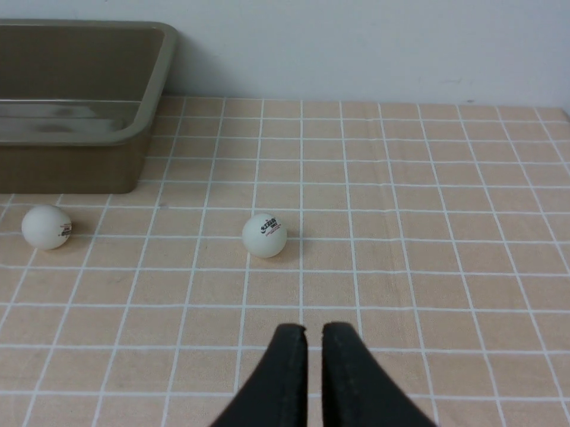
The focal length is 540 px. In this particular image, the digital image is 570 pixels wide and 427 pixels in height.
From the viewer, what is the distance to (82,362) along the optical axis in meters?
0.413

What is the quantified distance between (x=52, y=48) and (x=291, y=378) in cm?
63.8

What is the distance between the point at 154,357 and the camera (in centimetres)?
41.5

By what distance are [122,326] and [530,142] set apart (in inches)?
18.87

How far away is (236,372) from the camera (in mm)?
407

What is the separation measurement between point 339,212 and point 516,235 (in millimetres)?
168

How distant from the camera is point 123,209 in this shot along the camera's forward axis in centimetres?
53.3

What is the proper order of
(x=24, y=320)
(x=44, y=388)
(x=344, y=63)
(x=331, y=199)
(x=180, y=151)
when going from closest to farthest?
(x=44, y=388) → (x=24, y=320) → (x=331, y=199) → (x=180, y=151) → (x=344, y=63)

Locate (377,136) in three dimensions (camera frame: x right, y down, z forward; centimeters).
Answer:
(10.7, -8.9, 62.2)

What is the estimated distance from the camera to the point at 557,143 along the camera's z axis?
2.005 ft

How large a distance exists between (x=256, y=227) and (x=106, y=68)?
12.39 inches

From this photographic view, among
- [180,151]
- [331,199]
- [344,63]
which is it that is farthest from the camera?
[344,63]

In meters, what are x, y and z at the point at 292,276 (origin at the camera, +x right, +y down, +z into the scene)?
(0.007, 0.056, 0.472)

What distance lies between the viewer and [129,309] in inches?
17.62

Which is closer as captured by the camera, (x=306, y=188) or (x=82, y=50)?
(x=306, y=188)

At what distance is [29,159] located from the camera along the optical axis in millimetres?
496

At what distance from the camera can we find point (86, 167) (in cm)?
50.7

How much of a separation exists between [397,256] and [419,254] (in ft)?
0.067

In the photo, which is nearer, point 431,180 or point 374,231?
point 374,231

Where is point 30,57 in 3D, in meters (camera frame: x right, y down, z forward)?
(-0.293, -0.179, 0.634)

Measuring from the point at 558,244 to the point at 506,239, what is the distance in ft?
0.157

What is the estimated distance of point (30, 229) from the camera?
47.1 cm
